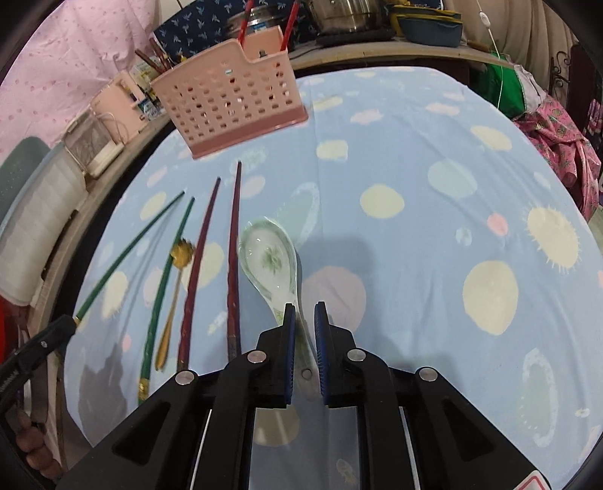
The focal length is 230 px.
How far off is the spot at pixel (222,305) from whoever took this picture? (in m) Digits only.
0.161
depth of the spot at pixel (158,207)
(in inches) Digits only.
10.7
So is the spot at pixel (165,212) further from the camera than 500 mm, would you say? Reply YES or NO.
NO.
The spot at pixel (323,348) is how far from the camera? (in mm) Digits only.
86
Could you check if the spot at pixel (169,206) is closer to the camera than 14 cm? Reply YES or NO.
NO.
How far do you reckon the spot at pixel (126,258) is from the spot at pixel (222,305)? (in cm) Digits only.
18.7
